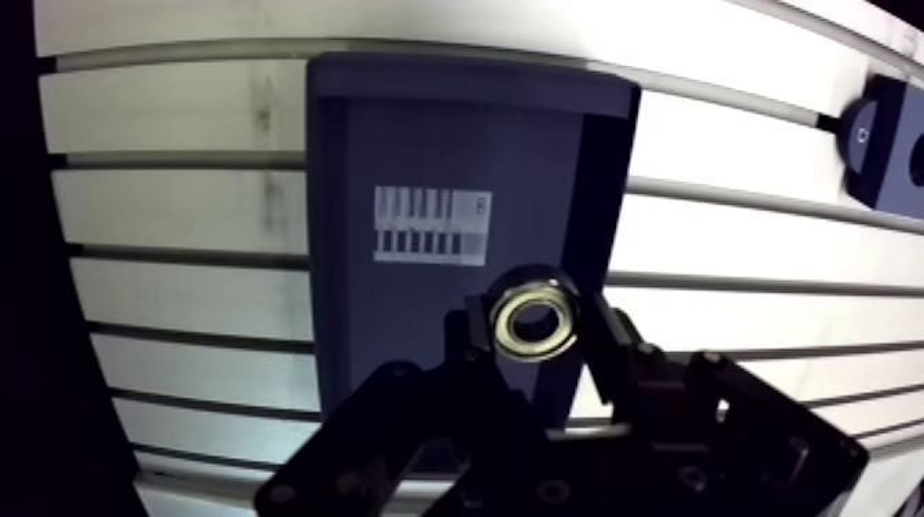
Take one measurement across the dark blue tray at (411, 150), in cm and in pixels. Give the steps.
Real span ≈ 12.5 cm
Opposite edges: (308, 234), (613, 234)
Apparent span = 613 − 308 = 305 px
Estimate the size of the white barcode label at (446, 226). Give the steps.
Real span ≈ 5.1 cm
Opposite edges: (373, 223), (488, 229)
Apparent span = √((488 − 373)² + (229 − 223)²) = 115 px
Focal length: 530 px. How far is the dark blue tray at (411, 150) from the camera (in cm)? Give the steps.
Depth = focal length × real span / apparent span = 530 × 12.5 / 305 = 21.7 cm
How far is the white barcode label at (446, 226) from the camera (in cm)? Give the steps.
Depth = focal length × real span / apparent span = 530 × 5.1 / 115 = 23.5 cm
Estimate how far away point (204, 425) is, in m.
0.294
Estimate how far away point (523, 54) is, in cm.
20.7
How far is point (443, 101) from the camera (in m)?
0.207
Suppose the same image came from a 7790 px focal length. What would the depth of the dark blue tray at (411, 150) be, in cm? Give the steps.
Depth = focal length × real span / apparent span = 7790 × 12.5 / 305 = 319.3 cm
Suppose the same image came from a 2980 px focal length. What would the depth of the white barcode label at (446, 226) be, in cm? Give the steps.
Depth = focal length × real span / apparent span = 2980 × 5.1 / 115 = 132.2 cm
